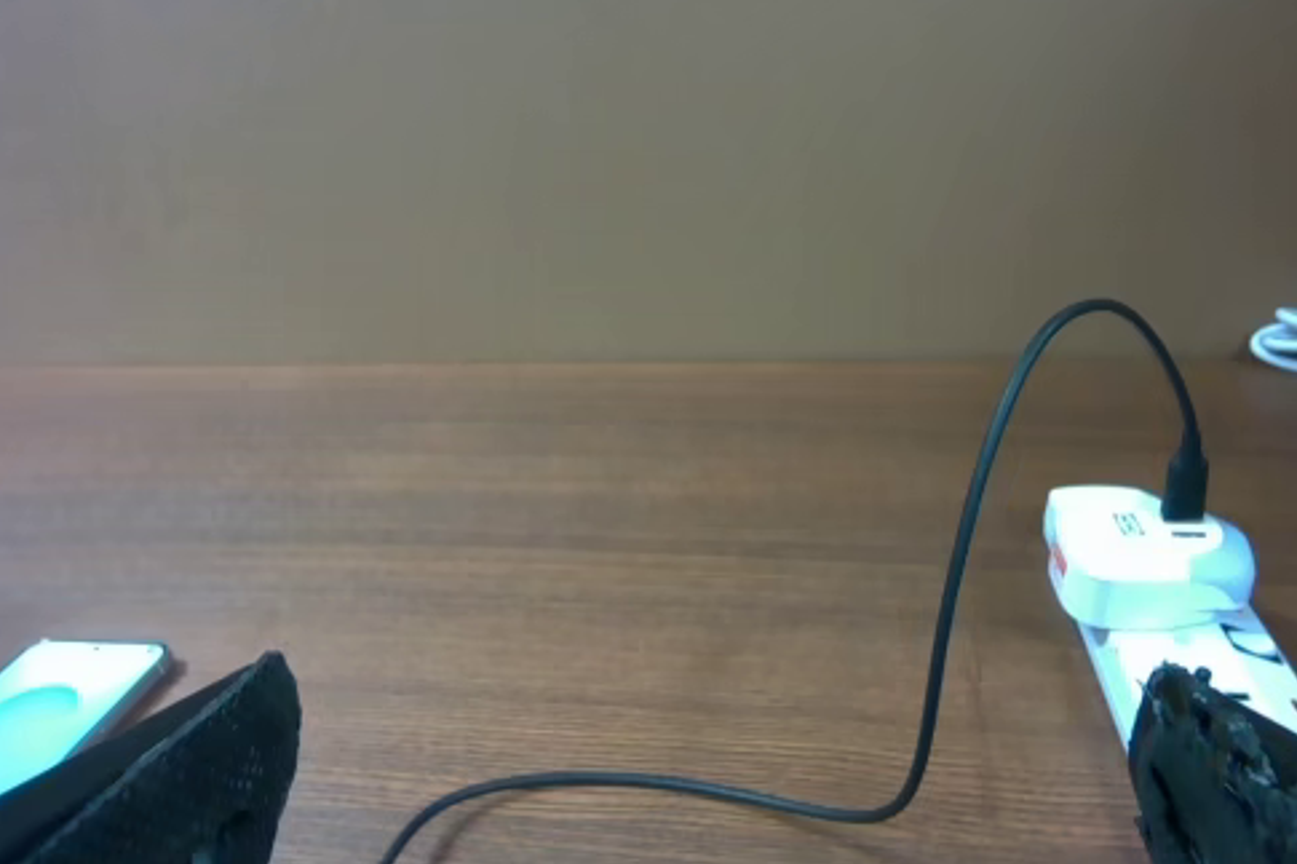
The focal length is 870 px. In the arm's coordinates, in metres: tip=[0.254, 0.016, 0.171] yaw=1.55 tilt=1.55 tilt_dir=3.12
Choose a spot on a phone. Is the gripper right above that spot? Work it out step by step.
Phone: pixel (73, 683)
Spot straight below the gripper: below the picture
Error right in the picture ≈ -0.274 m
Error up in the picture ≈ 0.196 m
Picture right, in the arm's axes = (cos(yaw), sin(yaw)) = (cos(1.55), sin(1.55)) = (0.021, 1.000)
Picture up, in the arm's axes = (-sin(yaw), cos(yaw)) = (-1.000, 0.021)
Move = error right · picture right + error up · picture up = -0.274 · (0.021, 1.000) + 0.196 · (-1.000, 0.021) = (-0.202, -0.270) m
Target = tip + move = (0.254, 0.016) + (-0.202, -0.270) = (0.052, -0.254) m
Length of the move = √((-0.202)² + (-0.270)²) = 0.337 m
Lined up (within 0.02 m)? 0.337 ≥ 0.02, so no
